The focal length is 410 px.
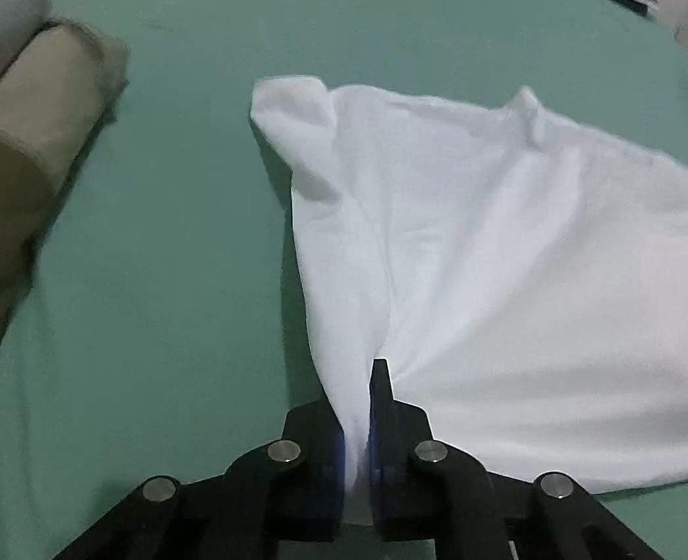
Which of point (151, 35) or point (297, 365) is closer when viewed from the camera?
point (297, 365)

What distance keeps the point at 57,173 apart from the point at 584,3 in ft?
3.257

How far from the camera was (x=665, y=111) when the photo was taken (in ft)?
1.194

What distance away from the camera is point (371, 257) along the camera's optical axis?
0.507 ft

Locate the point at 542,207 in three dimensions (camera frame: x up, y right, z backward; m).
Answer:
(0.038, 0.104, -0.194)

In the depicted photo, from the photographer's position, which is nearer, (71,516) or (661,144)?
(71,516)

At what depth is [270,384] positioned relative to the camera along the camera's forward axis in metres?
0.140

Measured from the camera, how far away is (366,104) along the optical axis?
0.223 m

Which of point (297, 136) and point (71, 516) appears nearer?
point (71, 516)

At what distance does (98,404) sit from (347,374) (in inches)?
3.66

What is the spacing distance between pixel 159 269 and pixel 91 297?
33mm

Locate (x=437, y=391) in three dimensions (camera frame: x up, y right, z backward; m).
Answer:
(-0.040, 0.033, -0.138)

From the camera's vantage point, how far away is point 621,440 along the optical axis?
5.25 inches

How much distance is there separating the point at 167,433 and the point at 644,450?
0.194 metres

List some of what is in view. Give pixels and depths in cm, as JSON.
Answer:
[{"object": "large white garment", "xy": [524, 262], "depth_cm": 17.3}, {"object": "green bed sheet", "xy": [174, 228], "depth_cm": 17.0}]

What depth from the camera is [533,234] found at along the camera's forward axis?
0.599 ft

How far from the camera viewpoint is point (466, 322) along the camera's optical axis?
15.4 cm

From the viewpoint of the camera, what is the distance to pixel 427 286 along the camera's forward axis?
0.159 metres
